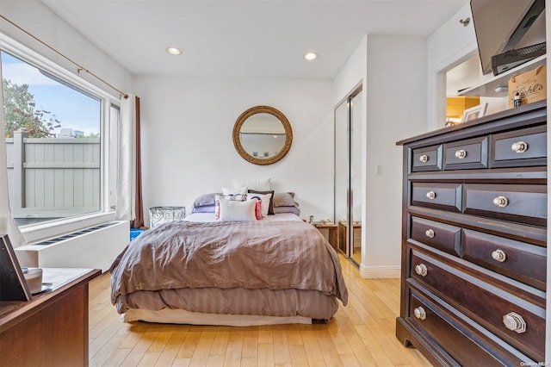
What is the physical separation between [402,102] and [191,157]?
2979 mm

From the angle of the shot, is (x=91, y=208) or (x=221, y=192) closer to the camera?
(x=91, y=208)

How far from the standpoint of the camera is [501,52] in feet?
5.32

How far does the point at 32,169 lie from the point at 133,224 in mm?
1522

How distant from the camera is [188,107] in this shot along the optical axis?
3992 mm

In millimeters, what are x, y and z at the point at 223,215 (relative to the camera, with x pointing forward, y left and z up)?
(2912, 586, -363)

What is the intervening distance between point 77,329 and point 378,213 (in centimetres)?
267

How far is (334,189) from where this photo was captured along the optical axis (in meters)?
4.13

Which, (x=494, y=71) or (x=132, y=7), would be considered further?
(x=132, y=7)

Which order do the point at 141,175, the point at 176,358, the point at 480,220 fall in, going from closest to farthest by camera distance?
the point at 480,220
the point at 176,358
the point at 141,175

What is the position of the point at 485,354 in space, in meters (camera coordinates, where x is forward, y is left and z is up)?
(1.08, -0.87, -0.71)

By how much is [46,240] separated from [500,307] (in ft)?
10.3

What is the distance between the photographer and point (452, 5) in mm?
2326

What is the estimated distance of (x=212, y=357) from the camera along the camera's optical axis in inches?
62.0

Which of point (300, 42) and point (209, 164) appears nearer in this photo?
point (300, 42)

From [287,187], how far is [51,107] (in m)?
2.97

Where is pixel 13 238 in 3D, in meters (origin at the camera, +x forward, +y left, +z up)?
(1.91, 1.94, -0.40)

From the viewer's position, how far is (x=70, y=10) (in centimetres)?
240

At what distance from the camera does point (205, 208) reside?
3.61 meters

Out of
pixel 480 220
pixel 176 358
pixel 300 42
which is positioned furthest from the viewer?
pixel 300 42

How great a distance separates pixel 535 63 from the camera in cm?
134

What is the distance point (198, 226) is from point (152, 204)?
6.85 feet

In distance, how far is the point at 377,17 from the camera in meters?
2.50
